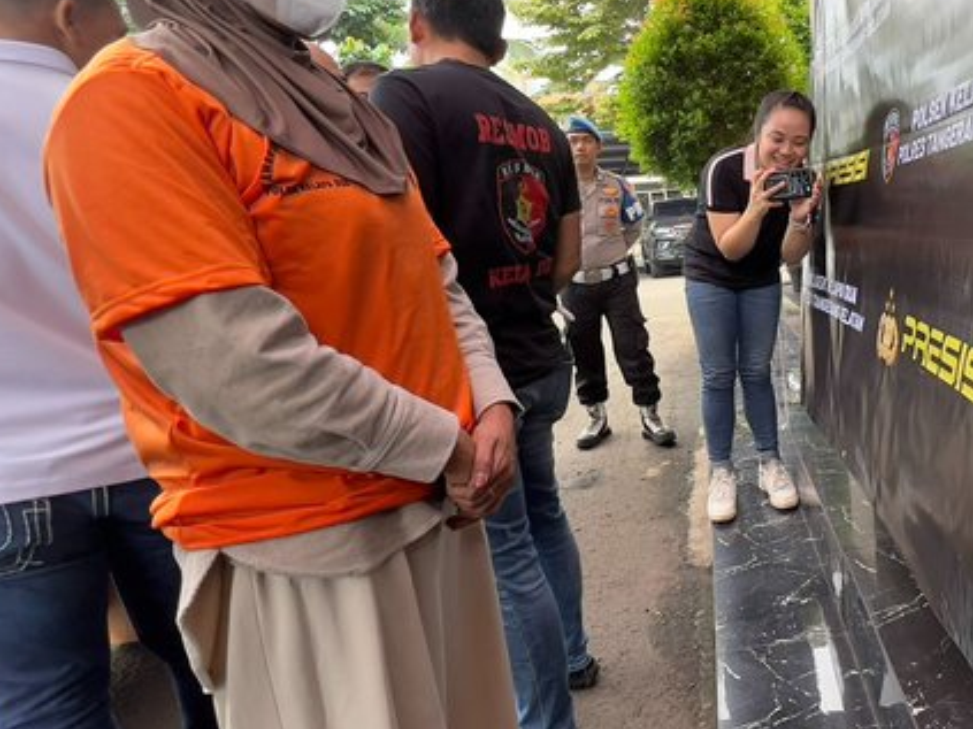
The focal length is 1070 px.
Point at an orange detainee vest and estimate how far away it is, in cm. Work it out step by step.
Location: (242, 247)
Edges: (109, 49), (371, 513)
Apparent size = sqrt((371 - 109)**2 + (513 - 49)**2) = 533 px
Real size ~ 66.2 cm
Depth = focal length * real size / apparent size = 1070 * 66.2 / 533 = 132.9 cm
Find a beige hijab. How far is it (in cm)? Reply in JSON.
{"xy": [208, 10], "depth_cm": 139.4}
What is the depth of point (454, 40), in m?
2.047
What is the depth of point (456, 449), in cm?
140.7
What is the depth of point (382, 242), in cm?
138.4
